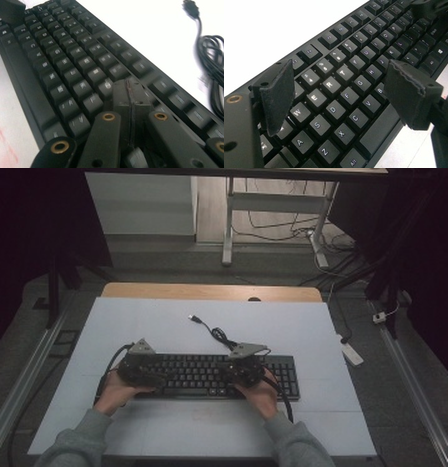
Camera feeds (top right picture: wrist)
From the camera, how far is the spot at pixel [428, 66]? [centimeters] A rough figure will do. About 17 centimeters
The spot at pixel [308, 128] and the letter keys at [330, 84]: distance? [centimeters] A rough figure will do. About 4 centimeters
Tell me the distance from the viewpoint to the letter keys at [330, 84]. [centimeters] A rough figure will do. About 14 centimeters
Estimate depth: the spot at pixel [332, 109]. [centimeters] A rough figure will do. About 13 centimeters
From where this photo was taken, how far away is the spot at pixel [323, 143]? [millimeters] About 120 millimeters
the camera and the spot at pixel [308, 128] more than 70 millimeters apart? Yes
